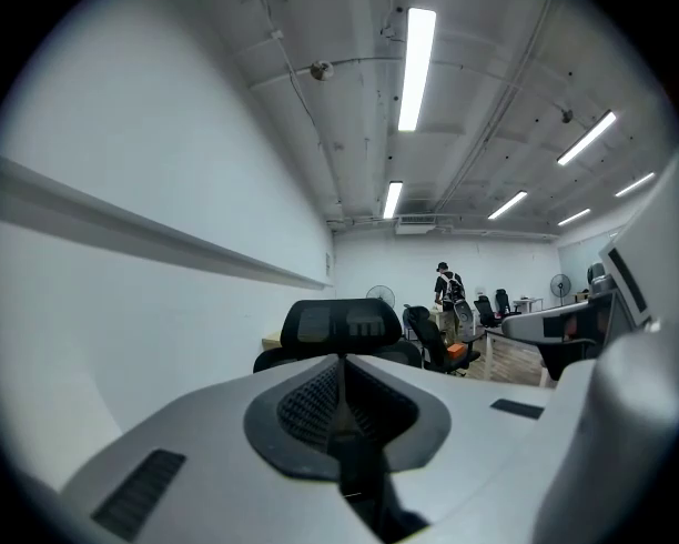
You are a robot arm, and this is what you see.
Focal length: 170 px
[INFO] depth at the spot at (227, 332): 1.1 metres
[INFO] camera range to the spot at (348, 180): 2.8 metres
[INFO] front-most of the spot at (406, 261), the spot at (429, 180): the spot at (429, 180)
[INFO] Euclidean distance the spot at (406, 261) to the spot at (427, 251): 0.6 metres
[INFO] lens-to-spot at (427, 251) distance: 4.1 metres
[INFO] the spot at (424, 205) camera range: 3.7 metres
